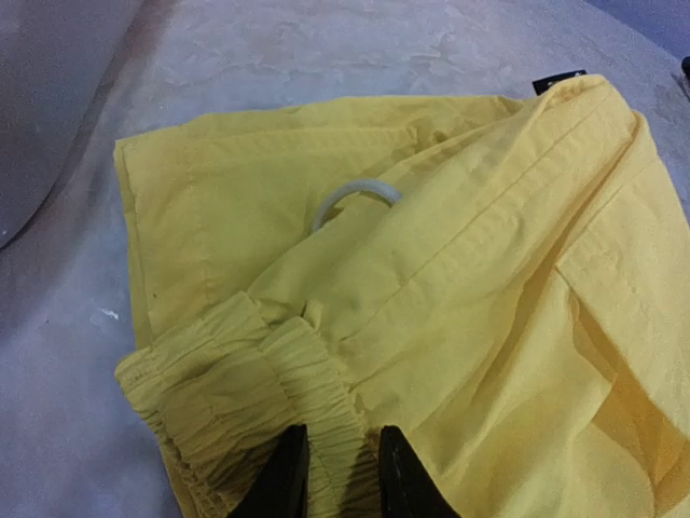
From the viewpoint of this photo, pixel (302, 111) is 15 cm away.
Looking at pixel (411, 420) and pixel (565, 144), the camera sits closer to pixel (411, 420).
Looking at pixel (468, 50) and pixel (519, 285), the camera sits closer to pixel (519, 285).
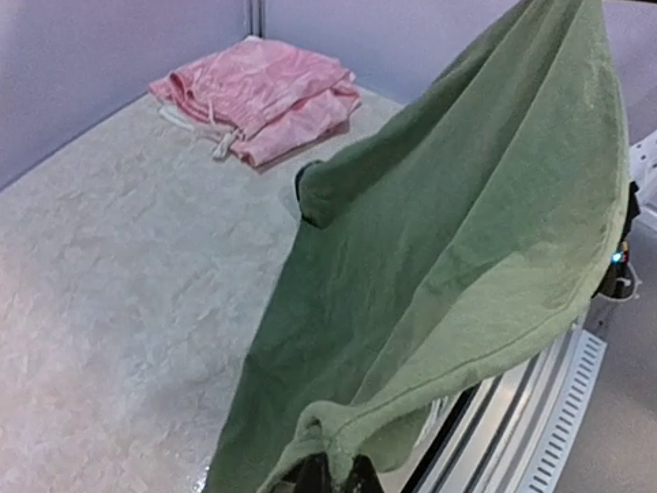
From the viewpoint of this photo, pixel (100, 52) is 67 cm away.
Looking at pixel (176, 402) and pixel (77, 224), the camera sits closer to pixel (176, 402).
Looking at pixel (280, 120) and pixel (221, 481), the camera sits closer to pixel (221, 481).
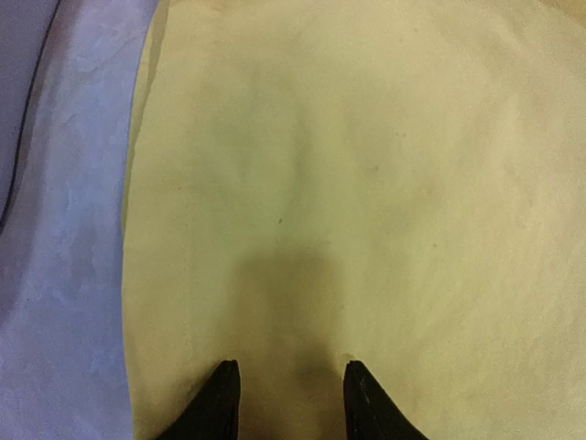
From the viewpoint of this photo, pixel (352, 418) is 8 cm away.
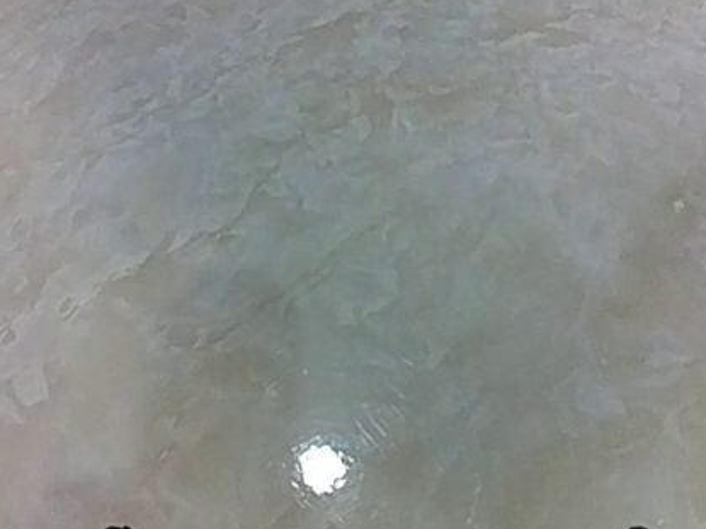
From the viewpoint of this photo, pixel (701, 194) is 19 cm away.
